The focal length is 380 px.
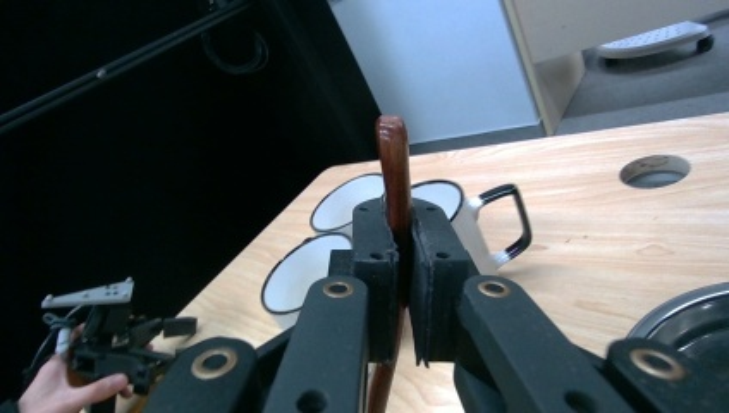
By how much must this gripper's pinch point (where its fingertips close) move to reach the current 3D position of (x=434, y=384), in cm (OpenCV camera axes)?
(4.3, 12.3, 15.9)

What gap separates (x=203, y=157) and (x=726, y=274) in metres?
1.435

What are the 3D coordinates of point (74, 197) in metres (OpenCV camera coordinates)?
(-0.860, -0.028, 1.105)

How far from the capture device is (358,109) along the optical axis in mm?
1664

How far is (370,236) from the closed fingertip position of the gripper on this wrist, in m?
0.025

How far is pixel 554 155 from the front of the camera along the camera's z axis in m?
0.418

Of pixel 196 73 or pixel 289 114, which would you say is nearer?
pixel 196 73

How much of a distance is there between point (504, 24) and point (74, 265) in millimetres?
1645

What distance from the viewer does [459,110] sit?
1.692 metres

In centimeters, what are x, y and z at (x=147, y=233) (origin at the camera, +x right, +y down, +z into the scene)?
(-72.3, 8.9, 124.4)

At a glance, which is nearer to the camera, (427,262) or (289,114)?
(427,262)

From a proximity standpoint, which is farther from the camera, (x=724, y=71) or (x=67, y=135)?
(x=724, y=71)

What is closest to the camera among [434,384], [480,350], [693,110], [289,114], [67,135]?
[480,350]

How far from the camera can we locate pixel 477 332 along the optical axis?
0.209ft

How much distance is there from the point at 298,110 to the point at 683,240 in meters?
1.584

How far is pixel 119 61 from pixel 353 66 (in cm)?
83.4

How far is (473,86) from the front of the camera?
1589 millimetres

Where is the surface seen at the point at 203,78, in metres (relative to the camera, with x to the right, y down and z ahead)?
(-0.596, -0.479, 1.390)

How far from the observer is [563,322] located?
0.260m

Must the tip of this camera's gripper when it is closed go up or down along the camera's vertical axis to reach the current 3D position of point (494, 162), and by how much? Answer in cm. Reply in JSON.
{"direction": "up", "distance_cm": 6.2}

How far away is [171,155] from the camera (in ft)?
4.282

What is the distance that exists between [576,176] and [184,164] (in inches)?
51.06

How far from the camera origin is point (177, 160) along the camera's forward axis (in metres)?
1.321

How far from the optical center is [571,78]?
1690 millimetres

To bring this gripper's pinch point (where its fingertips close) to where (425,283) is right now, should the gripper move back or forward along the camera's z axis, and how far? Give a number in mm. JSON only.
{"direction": "back", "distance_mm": 34}

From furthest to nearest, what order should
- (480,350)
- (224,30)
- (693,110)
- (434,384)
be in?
(224,30) > (693,110) > (434,384) > (480,350)

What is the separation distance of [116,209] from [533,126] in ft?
5.206
